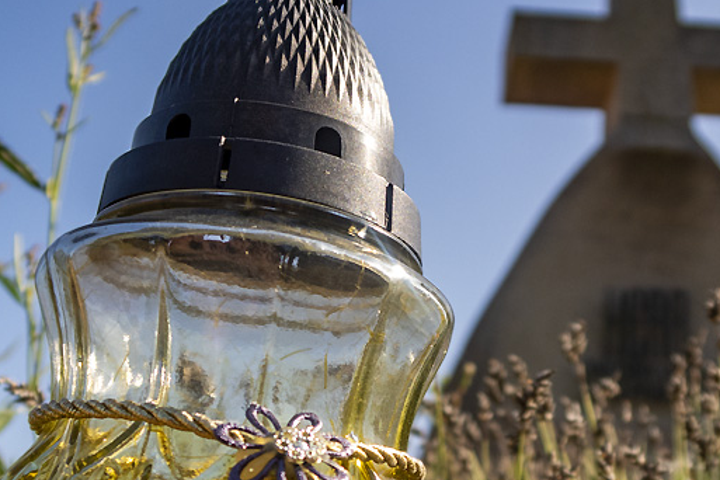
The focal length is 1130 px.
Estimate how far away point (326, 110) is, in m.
0.27
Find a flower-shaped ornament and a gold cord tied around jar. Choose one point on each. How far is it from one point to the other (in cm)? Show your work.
Flower-shaped ornament: pixel (284, 452), depth: about 24.5 cm
Gold cord tied around jar: pixel (260, 477), depth: about 24.4 cm
Offset across the image: about 0.7 cm
Depth offset = 24.5 - 24.4 = 0.1 cm
Straight-line distance = sqrt(offset across the image^2 + depth offset^2) = sqrt(0.7^2 + 0.1^2) = 0.7 cm
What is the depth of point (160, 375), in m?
0.27
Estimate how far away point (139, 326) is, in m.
0.27
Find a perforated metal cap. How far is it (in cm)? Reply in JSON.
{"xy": [275, 97], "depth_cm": 26.8}
